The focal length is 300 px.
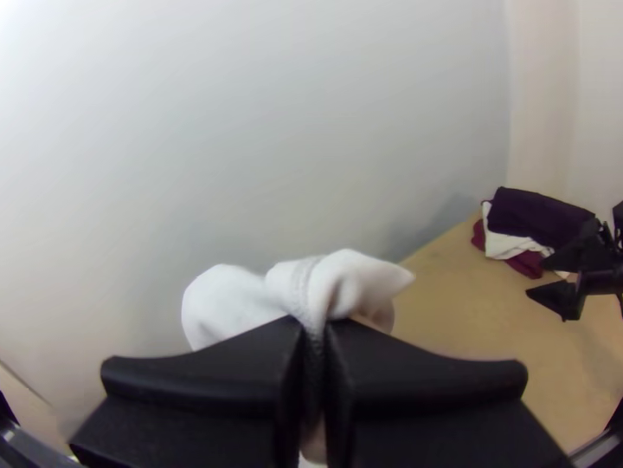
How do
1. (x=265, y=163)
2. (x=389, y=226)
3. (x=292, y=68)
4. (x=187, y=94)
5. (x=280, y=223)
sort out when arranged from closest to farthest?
(x=187, y=94) → (x=292, y=68) → (x=265, y=163) → (x=280, y=223) → (x=389, y=226)

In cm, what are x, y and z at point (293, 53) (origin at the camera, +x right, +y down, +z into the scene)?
(-3.4, -34.3, 49.2)

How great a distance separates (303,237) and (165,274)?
32.5cm

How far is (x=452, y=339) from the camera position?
51.1 centimetres

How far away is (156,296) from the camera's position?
59.7 cm

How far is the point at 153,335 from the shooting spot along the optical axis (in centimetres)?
63.5

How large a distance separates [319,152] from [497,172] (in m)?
0.766

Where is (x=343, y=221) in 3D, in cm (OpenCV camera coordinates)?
(7.8, -3.1, 73.2)

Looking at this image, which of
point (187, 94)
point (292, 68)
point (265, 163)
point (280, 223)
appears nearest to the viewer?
point (187, 94)

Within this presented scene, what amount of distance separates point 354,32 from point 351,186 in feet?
1.169

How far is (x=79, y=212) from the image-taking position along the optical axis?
444 millimetres

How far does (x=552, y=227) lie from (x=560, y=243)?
41 millimetres

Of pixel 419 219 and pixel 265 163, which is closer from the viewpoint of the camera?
pixel 265 163

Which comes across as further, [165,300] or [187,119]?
[165,300]

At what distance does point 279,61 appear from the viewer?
0.491 metres

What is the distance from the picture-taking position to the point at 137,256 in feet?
1.765

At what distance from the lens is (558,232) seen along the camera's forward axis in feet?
1.671

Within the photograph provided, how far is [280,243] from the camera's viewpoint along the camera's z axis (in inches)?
26.80

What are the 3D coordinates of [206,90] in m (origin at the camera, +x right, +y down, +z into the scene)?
(-0.185, -0.253, 0.461)

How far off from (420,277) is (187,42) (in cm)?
68.2

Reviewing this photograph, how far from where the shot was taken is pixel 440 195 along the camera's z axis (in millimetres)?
856

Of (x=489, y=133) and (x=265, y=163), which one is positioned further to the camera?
(x=489, y=133)

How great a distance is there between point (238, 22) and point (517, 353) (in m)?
0.799
